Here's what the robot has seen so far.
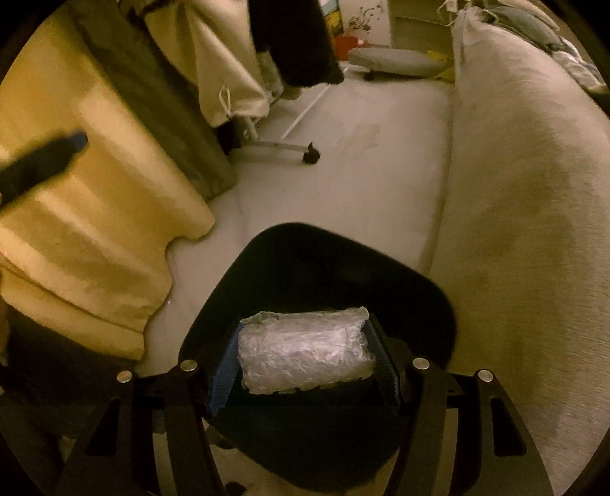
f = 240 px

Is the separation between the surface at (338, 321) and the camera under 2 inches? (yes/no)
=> No.
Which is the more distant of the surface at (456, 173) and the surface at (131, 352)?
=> surface at (131, 352)
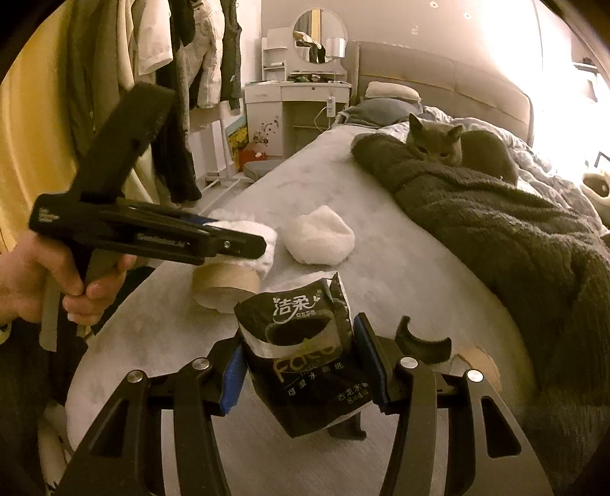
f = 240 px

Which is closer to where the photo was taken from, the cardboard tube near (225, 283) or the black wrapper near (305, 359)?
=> black wrapper
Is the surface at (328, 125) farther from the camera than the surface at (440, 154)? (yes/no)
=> Yes.
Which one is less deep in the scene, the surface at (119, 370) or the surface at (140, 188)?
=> surface at (119, 370)
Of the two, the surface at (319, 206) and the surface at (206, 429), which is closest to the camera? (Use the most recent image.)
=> surface at (206, 429)
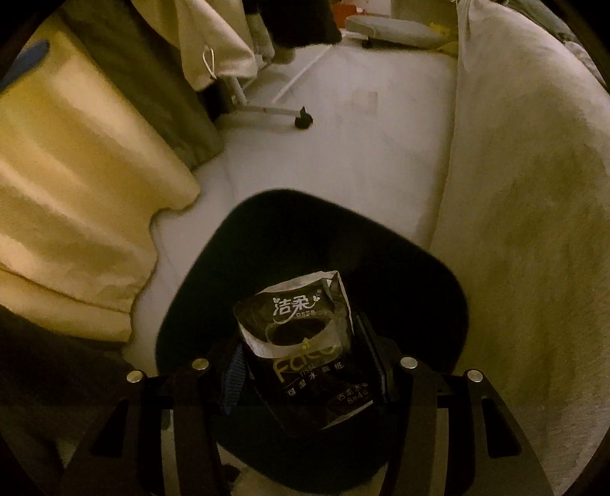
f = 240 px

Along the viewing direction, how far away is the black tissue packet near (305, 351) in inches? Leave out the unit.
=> 3.5
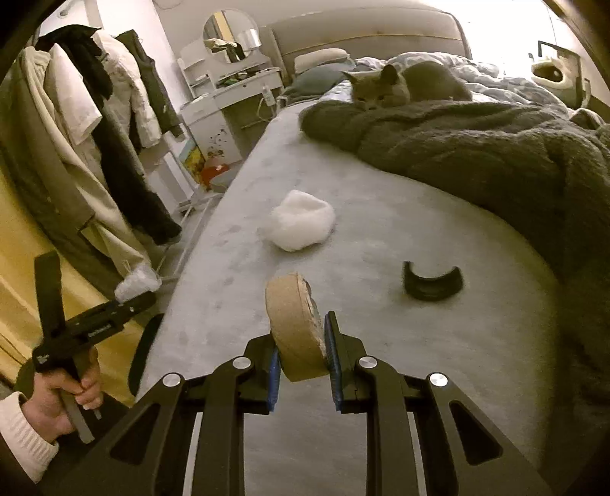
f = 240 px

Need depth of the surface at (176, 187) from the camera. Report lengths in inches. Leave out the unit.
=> 51.4
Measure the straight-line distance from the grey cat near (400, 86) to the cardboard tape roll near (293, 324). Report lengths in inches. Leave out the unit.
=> 16.2
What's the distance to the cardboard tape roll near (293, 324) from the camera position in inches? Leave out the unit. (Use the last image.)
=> 3.6
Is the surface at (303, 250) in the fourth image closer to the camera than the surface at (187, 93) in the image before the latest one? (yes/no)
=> Yes.
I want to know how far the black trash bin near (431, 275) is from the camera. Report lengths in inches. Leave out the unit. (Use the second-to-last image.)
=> 6.1
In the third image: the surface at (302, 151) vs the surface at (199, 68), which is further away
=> surface at (302, 151)
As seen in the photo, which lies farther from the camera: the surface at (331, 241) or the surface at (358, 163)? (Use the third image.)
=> surface at (358, 163)
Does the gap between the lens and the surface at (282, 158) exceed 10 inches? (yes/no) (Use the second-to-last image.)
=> Yes.
